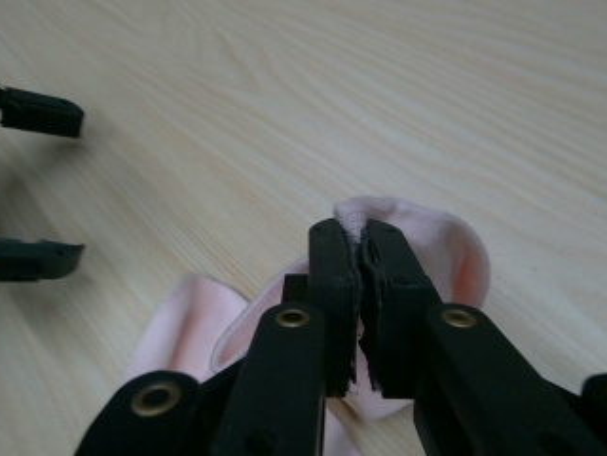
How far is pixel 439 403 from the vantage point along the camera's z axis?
0.07m

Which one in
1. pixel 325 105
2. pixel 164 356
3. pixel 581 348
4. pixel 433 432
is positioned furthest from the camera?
pixel 325 105

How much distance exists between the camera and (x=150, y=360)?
197 mm

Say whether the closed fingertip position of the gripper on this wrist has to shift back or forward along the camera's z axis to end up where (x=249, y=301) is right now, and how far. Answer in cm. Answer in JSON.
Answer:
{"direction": "forward", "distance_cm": 8.9}

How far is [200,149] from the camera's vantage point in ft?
0.81

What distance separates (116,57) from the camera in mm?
301

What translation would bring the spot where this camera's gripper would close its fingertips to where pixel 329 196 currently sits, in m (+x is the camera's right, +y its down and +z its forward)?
(0.001, -0.023, 0.105)

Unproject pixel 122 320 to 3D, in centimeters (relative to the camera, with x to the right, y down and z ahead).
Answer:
(-9.1, 4.6, 21.0)

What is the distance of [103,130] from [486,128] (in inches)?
9.24

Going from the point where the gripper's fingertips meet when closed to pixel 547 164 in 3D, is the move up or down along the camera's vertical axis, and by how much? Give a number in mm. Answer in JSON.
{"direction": "up", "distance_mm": 38}

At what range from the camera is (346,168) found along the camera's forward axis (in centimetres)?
22.3

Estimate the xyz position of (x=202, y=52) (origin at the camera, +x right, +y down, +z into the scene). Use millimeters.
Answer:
(-70, -121, 286)

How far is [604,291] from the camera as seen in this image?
0.17m

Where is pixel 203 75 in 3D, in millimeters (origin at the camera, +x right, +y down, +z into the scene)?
(-66, -101, 275)

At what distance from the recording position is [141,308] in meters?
0.21

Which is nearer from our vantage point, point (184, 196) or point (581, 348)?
point (581, 348)

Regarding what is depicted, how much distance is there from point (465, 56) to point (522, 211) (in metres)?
0.11

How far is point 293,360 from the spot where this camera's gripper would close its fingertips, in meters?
0.05

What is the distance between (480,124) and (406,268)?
0.549ft

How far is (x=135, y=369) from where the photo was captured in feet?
0.65

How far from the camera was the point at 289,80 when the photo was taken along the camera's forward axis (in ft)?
0.85

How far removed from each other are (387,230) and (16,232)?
238mm

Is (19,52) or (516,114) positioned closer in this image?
(516,114)

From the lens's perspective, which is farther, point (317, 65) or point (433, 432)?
point (317, 65)

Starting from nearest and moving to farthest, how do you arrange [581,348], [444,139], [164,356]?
[581,348] → [164,356] → [444,139]

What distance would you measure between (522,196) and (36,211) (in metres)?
0.27

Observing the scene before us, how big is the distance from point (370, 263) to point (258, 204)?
140 mm
